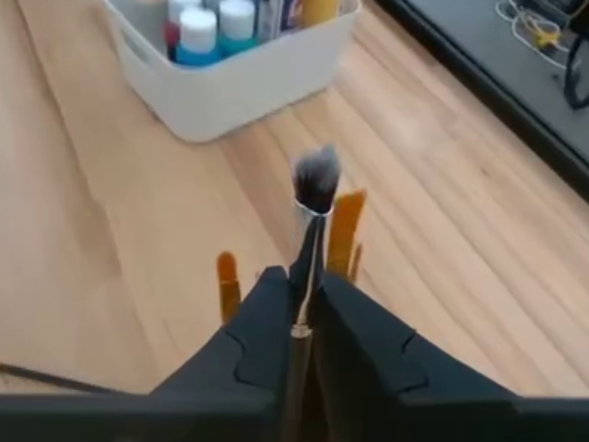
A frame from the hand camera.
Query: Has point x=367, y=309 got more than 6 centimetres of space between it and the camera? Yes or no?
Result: yes
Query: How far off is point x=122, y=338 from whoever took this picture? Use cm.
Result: Looks like 30.5 centimetres.
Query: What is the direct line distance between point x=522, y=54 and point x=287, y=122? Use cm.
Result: 210.1 centimetres
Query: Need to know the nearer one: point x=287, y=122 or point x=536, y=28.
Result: Point x=287, y=122.
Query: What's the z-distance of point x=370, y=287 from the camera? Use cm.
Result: I'd say 35.8 centimetres.
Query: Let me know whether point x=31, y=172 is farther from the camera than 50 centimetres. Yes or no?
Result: no
